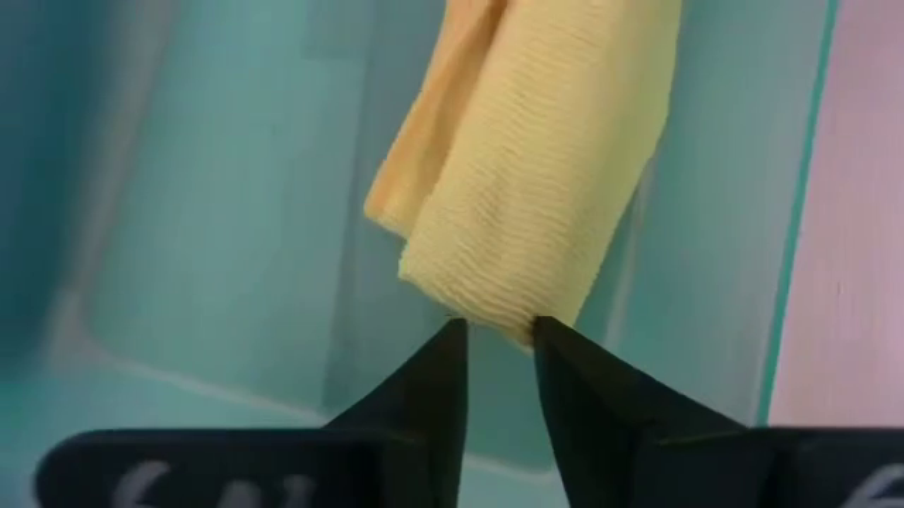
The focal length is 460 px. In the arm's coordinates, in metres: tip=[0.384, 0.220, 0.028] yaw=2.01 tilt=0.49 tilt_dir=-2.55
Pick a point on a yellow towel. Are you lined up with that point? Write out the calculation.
Yellow towel: at (530, 168)
Where the gripper would land: (498, 338)
Gap right in the image ≈ 0.008 m
Gap up in the image ≈ 0.037 m
Image right, in the arm's axes = (cos(yaw), sin(yaw)) = (cos(2.01), sin(2.01)) = (-0.425, 0.905)
Image up, in the arm's axes = (-sin(yaw), cos(yaw)) = (-0.905, -0.425)
Move = gap right · image right + gap up · image up = 0.008 · (-0.425, 0.905) + 0.037 · (-0.905, -0.425) = (-0.037, -0.008) m
Goal = tip + move = (0.384, 0.220) + (-0.037, -0.008) = (0.347, 0.212) m
Length of the move = √((-0.037)² + (-0.008)²) = 0.038 m
Lined up (within 0.02 m)? 0.038 ≥ 0.02, so no
